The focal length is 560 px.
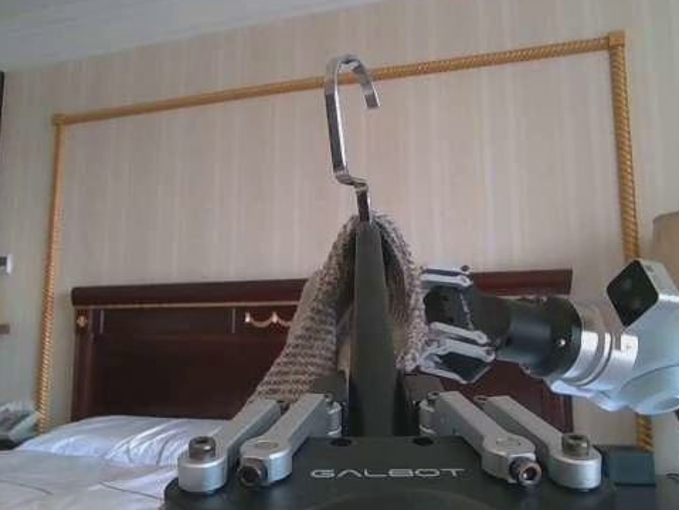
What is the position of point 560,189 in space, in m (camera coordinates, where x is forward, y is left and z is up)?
(1.885, -0.747, 0.222)

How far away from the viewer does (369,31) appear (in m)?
2.176

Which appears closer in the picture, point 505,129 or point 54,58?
point 505,129

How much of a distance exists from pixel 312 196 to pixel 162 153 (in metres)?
0.725

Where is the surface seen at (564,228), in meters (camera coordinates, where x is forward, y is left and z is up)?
(1.864, -0.754, 0.087)

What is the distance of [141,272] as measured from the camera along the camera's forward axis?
7.672 feet

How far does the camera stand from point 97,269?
240.9cm

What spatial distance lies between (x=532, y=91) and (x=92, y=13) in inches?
78.71

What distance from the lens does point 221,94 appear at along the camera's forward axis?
2.334 m

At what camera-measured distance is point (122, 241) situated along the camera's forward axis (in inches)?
94.11

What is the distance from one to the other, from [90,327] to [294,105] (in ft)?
4.048

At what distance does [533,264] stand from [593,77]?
67.3cm

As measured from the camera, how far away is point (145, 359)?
2215 millimetres

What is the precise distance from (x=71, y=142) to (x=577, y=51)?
214.8 centimetres

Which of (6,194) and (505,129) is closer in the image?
(505,129)

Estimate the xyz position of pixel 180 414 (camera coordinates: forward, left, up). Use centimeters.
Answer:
(213.7, 60.9, -61.4)

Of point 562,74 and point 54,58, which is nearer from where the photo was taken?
point 562,74

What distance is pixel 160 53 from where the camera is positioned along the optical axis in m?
2.465

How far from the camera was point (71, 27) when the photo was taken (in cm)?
263.1

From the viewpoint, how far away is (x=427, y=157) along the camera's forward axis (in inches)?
80.29

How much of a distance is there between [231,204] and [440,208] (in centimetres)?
83.3
